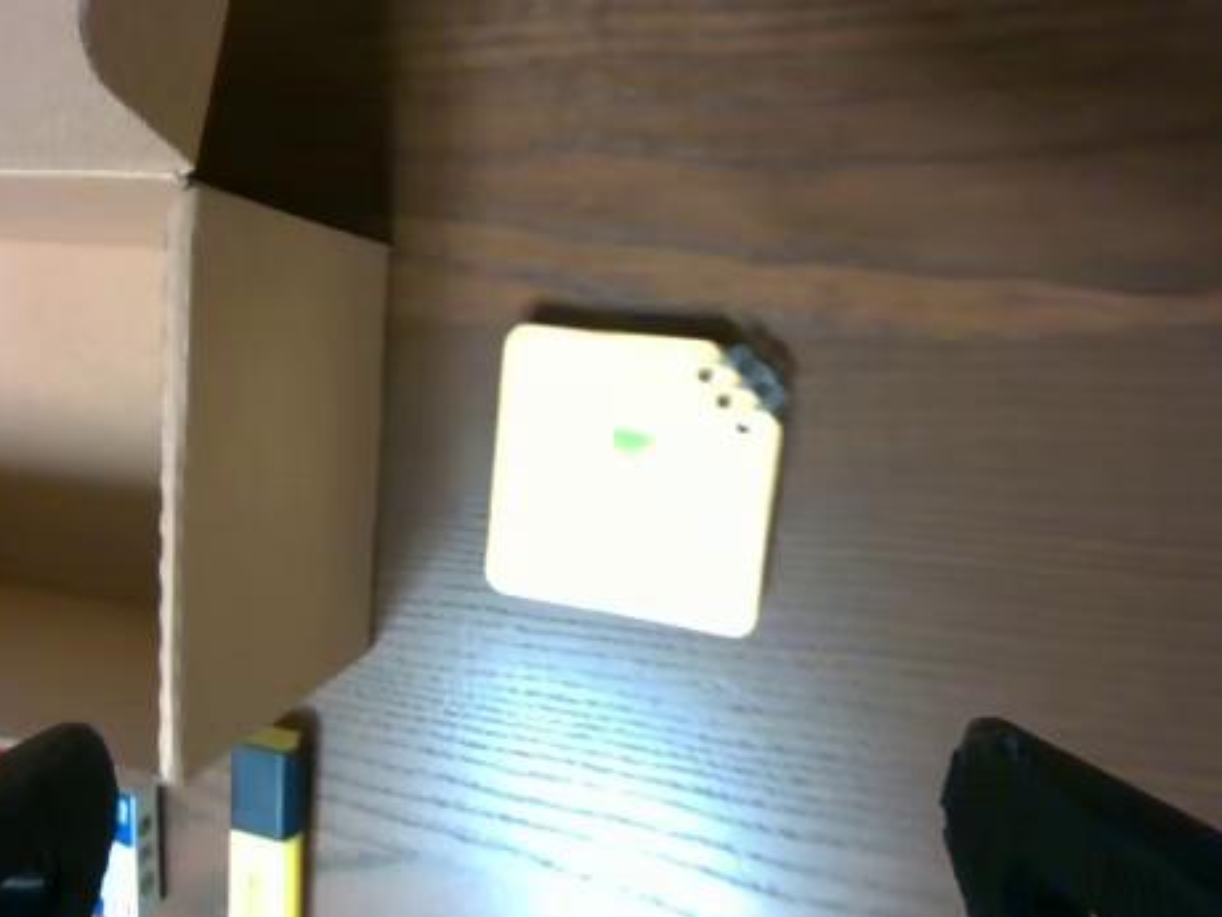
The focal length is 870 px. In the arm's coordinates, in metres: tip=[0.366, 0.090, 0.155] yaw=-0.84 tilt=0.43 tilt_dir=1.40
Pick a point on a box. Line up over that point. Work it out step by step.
Box: at (30, 349)
Where the gripper would land: (676, 551)
Gap right in the picture ≈ -0.235 m
Gap up in the picture ≈ 0.060 m
Picture right, in the arm's axes = (cos(yaw), sin(yaw)) = (cos(-0.84), sin(-0.84)) = (0.667, -0.745)
Picture up, in the arm's axes = (-sin(yaw), cos(yaw)) = (0.745, 0.667)
Move = gap right * picture right + gap up * picture up = -0.235 * (0.667, -0.745) + 0.060 * (0.745, 0.667) = (-0.112, 0.215) m
Target = tip + move = (0.366, 0.090) + (-0.112, 0.215) = (0.254, 0.305) m
Length of the move = sqrt((-0.112)^2 + 0.215^2) = 0.242 m
Already lined up (within 0.02 m)? 0.242 >= 0.02, so no
